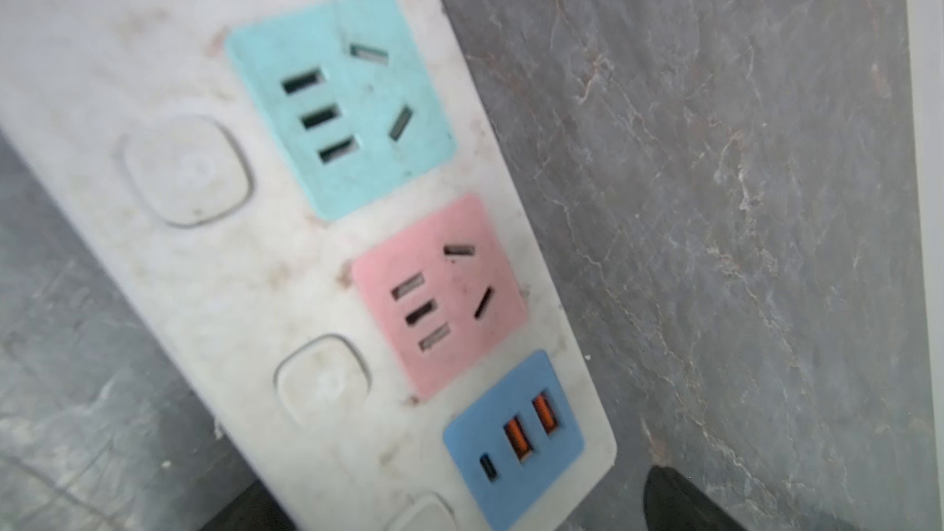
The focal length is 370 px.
1. Measure the gap from the fingertips to the white power strip at (86, 33).
0.109 meters.
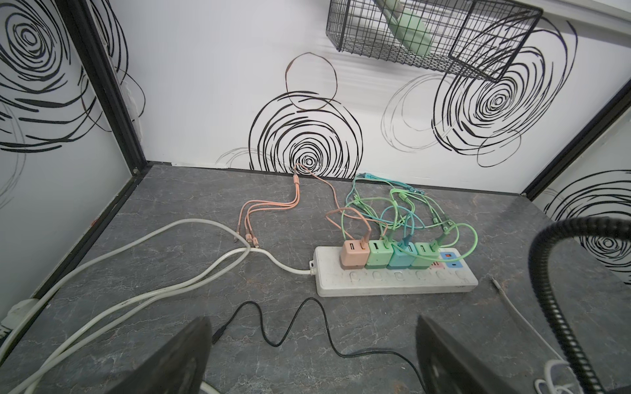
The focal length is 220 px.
2. Measure the gap from the fingertips to the white power strip at (445, 276).
0.400 meters.
